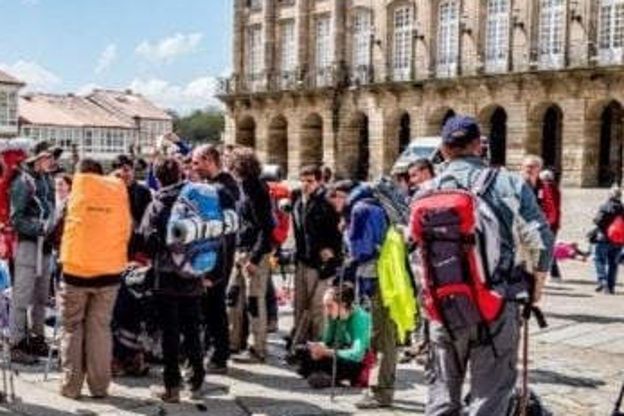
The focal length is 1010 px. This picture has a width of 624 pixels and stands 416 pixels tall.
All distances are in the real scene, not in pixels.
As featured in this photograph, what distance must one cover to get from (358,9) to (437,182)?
144 ft

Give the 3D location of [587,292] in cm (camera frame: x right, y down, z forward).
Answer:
(365, 114, 1375)

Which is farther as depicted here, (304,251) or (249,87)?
(249,87)

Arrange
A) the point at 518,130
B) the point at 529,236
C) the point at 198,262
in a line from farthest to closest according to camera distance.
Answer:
the point at 518,130 → the point at 198,262 → the point at 529,236

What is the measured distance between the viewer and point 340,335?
24.4ft

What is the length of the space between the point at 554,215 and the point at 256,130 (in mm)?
43315

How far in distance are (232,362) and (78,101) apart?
7227 centimetres

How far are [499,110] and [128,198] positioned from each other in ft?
128

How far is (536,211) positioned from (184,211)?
248cm

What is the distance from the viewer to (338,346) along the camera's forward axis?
733 centimetres

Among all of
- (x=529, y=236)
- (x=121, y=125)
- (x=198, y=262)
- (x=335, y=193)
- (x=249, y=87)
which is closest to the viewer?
(x=529, y=236)

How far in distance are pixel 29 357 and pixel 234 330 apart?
1.74m

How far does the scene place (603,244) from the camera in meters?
13.8

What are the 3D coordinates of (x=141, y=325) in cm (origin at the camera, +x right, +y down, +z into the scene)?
(-132, 90, 772)

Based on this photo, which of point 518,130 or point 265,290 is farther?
point 518,130

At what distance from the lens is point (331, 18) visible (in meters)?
48.7

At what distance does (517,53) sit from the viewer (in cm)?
4149

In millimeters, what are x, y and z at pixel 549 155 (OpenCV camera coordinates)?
(10092, -2185, 44385)

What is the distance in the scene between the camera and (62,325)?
6.77 metres

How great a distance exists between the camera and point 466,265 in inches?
176

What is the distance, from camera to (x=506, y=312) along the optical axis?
180 inches

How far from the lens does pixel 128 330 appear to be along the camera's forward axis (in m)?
7.68

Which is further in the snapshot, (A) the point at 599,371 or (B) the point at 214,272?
(A) the point at 599,371
